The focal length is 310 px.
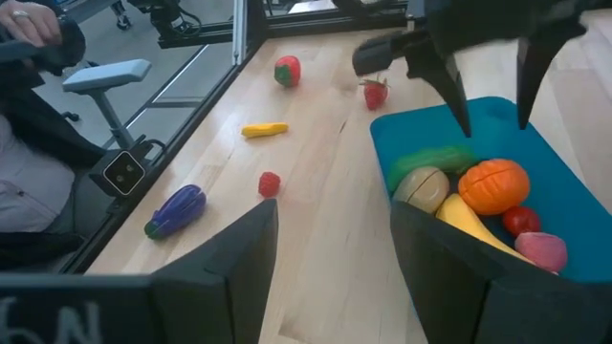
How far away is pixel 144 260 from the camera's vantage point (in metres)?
0.336

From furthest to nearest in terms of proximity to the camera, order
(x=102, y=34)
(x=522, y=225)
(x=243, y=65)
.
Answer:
(x=102, y=34)
(x=243, y=65)
(x=522, y=225)

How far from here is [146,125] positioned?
8.016 feet

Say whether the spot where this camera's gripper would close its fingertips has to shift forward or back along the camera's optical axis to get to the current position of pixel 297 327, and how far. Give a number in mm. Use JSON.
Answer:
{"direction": "forward", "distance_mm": 144}

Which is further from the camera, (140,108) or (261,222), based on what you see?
(140,108)

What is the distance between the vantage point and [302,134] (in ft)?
1.395

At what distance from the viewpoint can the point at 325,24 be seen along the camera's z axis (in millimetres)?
632

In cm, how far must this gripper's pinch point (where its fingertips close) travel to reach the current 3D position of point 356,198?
22.6

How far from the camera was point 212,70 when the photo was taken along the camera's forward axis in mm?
2905

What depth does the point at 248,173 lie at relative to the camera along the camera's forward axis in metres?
0.395

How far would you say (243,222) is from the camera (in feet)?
0.280

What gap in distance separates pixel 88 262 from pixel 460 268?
40.9cm

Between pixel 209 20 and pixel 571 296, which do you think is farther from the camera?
pixel 209 20

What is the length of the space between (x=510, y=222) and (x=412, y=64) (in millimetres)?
151

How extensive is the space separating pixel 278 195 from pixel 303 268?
9.8 cm

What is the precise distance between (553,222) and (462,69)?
28.5cm

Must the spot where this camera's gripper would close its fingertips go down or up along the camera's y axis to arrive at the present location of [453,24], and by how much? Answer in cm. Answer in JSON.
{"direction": "up", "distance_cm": 9.9}

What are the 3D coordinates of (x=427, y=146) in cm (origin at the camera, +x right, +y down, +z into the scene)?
(12.2, -2.4, 31.0)

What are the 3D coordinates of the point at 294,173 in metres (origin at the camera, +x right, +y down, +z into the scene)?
(-0.013, 0.003, 0.377)

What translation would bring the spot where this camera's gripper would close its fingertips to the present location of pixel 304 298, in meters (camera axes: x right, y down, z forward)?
(-0.011, 0.092, 0.159)

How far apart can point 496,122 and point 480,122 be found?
14 millimetres

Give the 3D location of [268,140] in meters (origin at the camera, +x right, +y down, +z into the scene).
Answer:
(-0.050, -0.041, 0.432)

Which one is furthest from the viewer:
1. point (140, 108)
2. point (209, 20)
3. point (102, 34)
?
point (102, 34)

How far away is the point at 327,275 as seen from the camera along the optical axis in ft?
0.913

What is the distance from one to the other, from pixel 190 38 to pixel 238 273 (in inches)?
32.46

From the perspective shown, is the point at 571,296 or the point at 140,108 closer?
the point at 571,296

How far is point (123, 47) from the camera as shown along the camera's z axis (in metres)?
3.832
